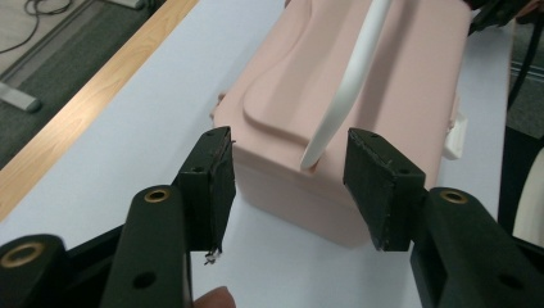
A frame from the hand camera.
- the surface at (225, 103) camera depth: 20.1 centimeters
- the surface at (170, 216) camera depth: 6.7 centimeters
- the surface at (68, 207) camera depth: 32.8 centimeters
- the surface at (290, 82) camera depth: 19.7 centimeters
- the surface at (295, 150) camera depth: 18.0 centimeters
- the surface at (155, 259) camera depth: 5.4 centimeters
- the surface at (438, 71) z-depth: 20.5 centimeters
